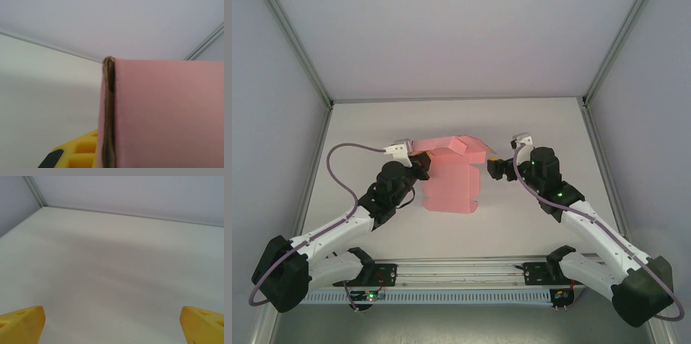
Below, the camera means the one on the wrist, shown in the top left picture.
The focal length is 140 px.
Pick the nearer of the spot at (156,25) and the spot at (74,81).
=> spot at (74,81)
Depth-wise, the spot at (89,97) or the spot at (74,31): which comes first?
=> spot at (89,97)
Let me know the depth of the spot at (70,60). (Unit: mm) A rough figure will do. Digits only.
=> 502
What is the direct line distance between the spot at (74,31) and the spot at (93,67), in mm? A rough figure will do. Digits only.
=> 150
From the camera, how far is the spot at (93,67), in mm? A rough figure will do. Digits only.
=> 549
Please report the distance between the lens and the spot at (90,6). (Unit: mm) A rough figure will do. Digits only.
=> 459
